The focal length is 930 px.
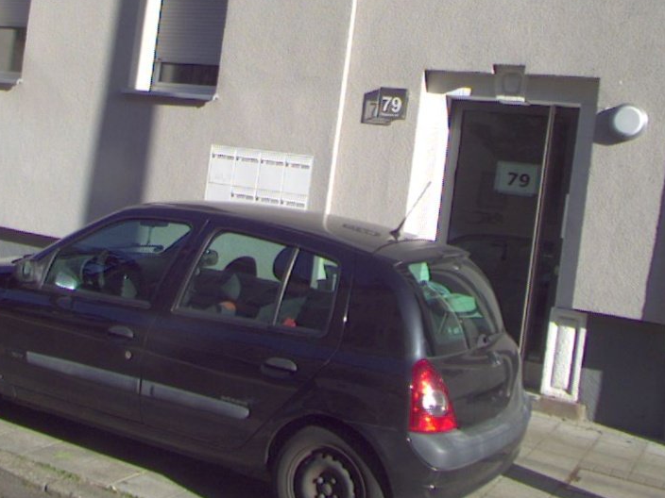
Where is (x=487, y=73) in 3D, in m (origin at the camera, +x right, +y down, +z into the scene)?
(1.24, -1.38, 7.70)

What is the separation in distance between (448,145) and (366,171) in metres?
0.74

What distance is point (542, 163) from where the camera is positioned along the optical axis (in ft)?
30.5

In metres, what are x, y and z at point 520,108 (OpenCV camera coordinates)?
(1.54, -1.13, 7.93)

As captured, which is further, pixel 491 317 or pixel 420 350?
pixel 491 317

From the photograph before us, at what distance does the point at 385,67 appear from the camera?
8.03 m

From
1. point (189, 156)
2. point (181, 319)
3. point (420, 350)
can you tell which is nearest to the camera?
point (420, 350)

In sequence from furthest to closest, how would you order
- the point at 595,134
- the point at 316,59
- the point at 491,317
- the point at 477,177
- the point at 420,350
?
the point at 477,177 > the point at 316,59 > the point at 595,134 > the point at 491,317 > the point at 420,350

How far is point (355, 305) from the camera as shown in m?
4.34

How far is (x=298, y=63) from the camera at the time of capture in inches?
327

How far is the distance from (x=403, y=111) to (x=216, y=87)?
229cm

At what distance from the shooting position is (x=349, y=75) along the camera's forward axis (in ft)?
26.7

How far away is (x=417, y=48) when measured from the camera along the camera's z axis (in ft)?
26.0

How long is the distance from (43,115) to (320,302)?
5163 mm

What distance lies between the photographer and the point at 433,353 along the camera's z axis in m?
4.20

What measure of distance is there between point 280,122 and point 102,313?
13.1 feet

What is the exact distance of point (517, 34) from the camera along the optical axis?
7.58m

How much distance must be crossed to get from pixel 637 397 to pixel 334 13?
385 centimetres

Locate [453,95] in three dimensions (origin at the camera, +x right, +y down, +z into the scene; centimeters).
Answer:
(101, -125, 800)

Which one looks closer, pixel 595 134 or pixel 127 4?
pixel 595 134

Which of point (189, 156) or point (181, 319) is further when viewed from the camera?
point (189, 156)

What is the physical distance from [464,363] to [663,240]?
3.39m

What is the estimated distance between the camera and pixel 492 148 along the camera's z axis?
9.47m
